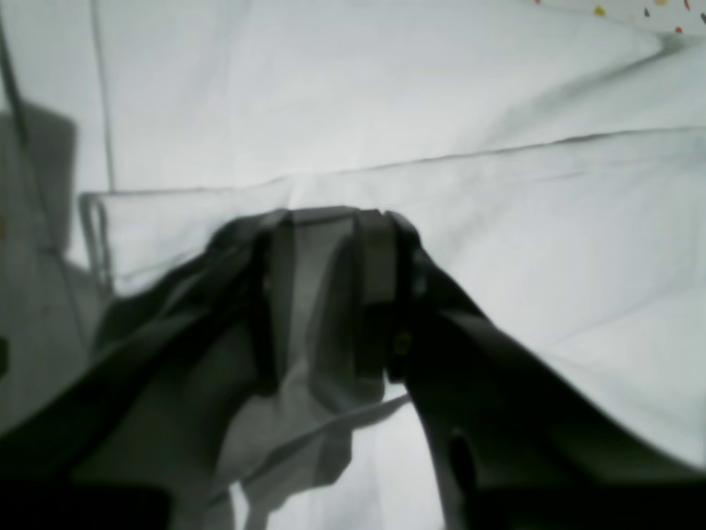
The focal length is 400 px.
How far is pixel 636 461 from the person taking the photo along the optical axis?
0.051m

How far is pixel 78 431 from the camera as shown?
0.050m

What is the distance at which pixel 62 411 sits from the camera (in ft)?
0.174

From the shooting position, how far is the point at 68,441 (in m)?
0.049

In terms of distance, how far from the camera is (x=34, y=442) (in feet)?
0.159

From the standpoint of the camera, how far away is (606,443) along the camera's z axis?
0.053 meters
